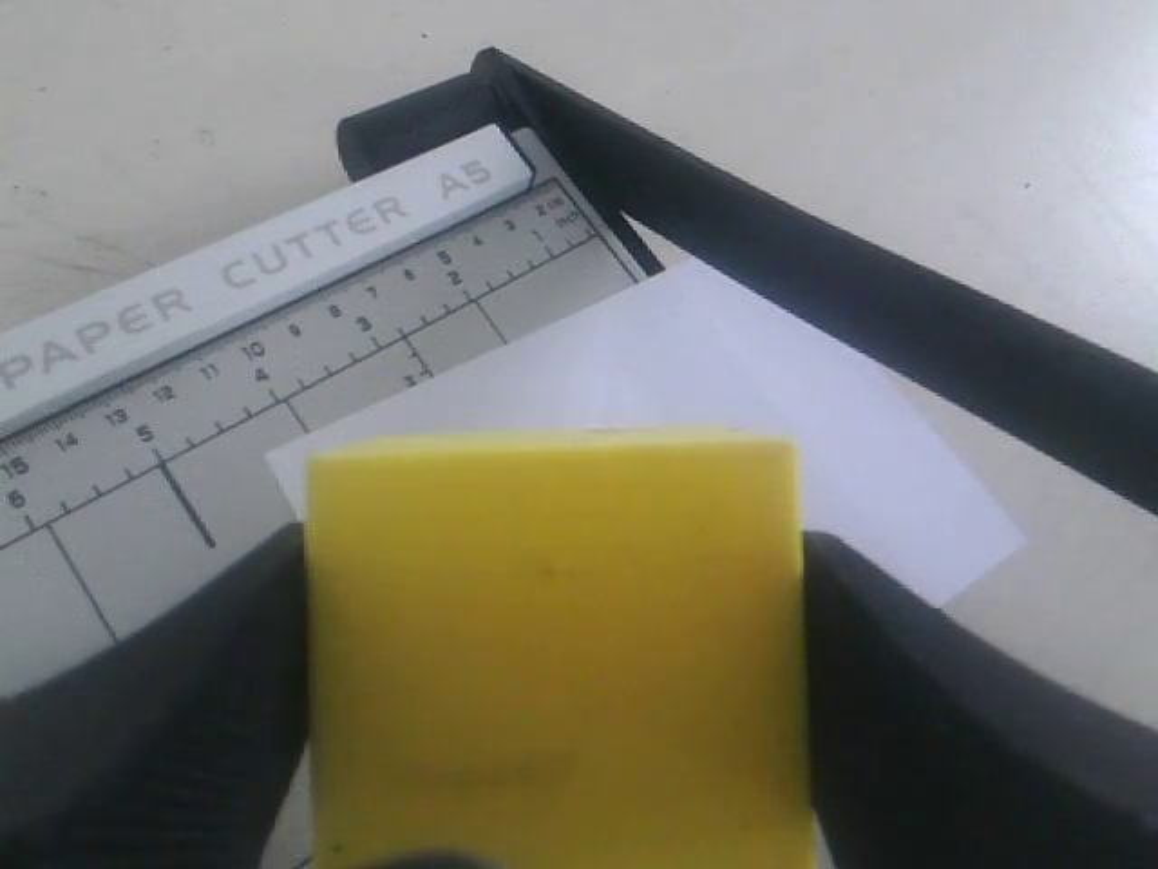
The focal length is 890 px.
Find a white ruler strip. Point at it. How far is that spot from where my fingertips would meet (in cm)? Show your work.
Where the fingertips would meet: at (588, 632), depth ~ 12.0 cm
White ruler strip: at (91, 344), depth ~ 18.5 cm
Ahead = object depth - fingertip depth = 18.5 - 12.0 = 6.5 cm
Right of the fingertips ~ -10.2 cm
Down from the fingertips ~ -4.2 cm
Distance = sqrt(ahead**2 + right**2 + down**2) = sqrt(6.5**2 + (-10.2)**2 + (-4.2)**2) = 12.8 cm
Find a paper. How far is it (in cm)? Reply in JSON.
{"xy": [684, 348], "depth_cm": 22.5}
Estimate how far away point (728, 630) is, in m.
0.105
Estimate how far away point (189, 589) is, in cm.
17.4
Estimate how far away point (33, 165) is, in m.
0.252
